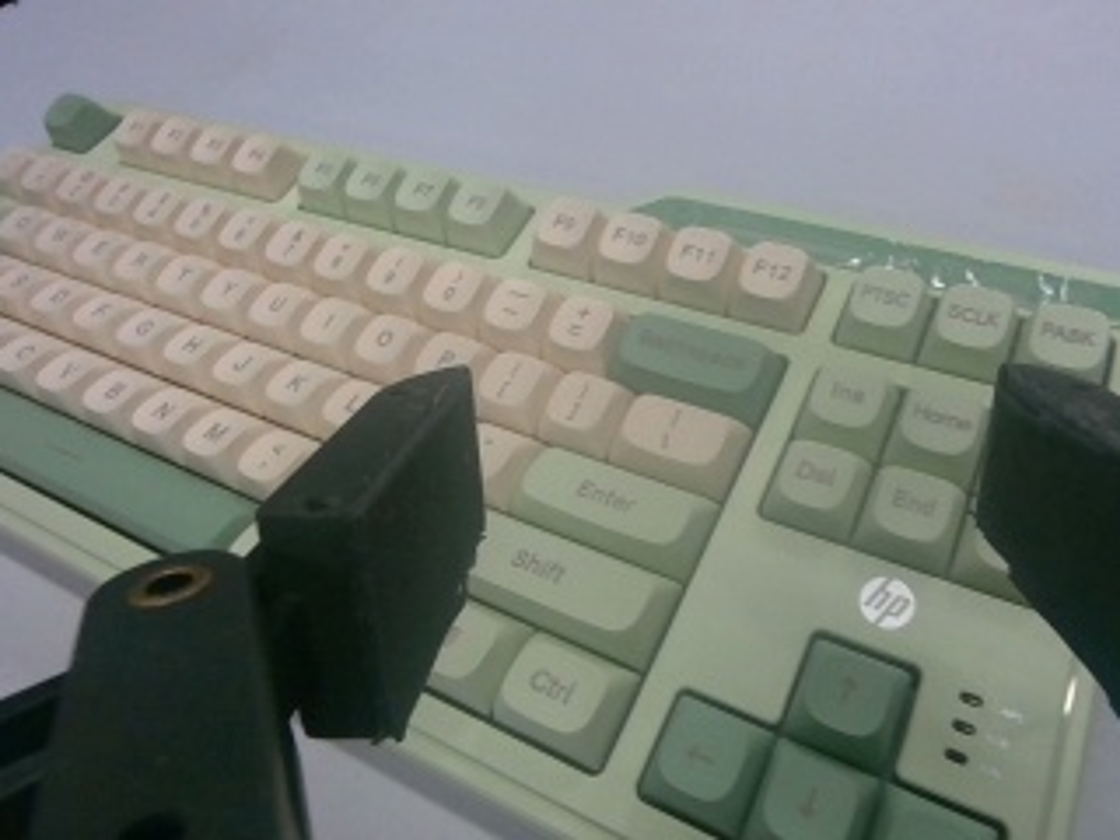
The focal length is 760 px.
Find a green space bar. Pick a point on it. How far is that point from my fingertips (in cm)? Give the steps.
Where the fingertips would meet: pixel (738, 464), depth ≈ 11.2 cm
Green space bar: pixel (152, 498), depth ≈ 17.4 cm
Forward = object depth - fingertip depth = 17.4 - 11.2 = 6.2 cm
Right of the fingertips ≈ -13.0 cm
Down from the fingertips ≈ 1.2 cm
Total distance = sqrt(forward^2 + right^2 + down^2) = sqrt(6.2^2 + (-13.0)^2 + 1.2^2) = 14.5 cm
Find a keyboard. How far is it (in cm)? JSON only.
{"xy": [754, 659], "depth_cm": 14.0}
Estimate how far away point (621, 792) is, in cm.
13.1
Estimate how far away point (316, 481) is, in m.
0.07
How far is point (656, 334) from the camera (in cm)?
17.4
